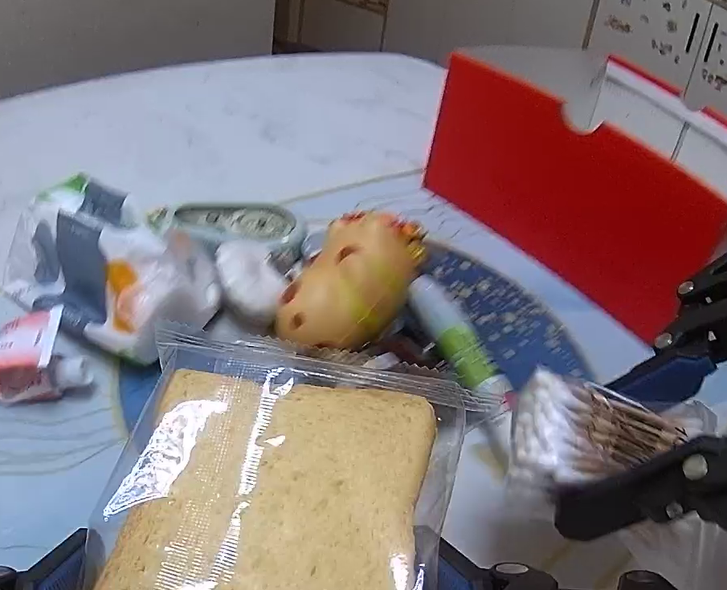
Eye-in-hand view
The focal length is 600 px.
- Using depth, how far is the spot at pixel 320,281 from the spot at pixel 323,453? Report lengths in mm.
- 126 mm
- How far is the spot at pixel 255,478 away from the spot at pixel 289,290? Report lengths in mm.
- 137 mm
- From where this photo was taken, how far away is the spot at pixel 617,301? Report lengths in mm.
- 358 mm
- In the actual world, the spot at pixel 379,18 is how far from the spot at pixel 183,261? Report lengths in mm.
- 2755 mm
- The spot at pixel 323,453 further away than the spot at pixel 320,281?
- nope
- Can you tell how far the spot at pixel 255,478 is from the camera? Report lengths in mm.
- 136 mm
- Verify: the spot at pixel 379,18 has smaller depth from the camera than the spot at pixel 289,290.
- nope
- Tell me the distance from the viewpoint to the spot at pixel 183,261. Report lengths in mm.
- 281 mm
